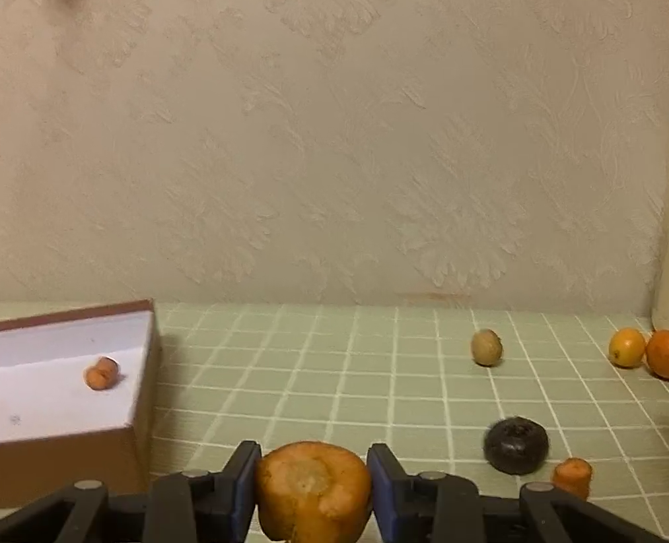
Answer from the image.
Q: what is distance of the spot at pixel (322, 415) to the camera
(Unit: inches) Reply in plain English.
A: Depth: 12.3 inches.
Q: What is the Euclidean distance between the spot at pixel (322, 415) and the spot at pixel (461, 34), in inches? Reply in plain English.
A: About 15.0 inches, straight-line.
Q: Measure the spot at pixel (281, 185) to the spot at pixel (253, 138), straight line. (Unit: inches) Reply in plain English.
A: Roughly 2.2 inches in a straight line.
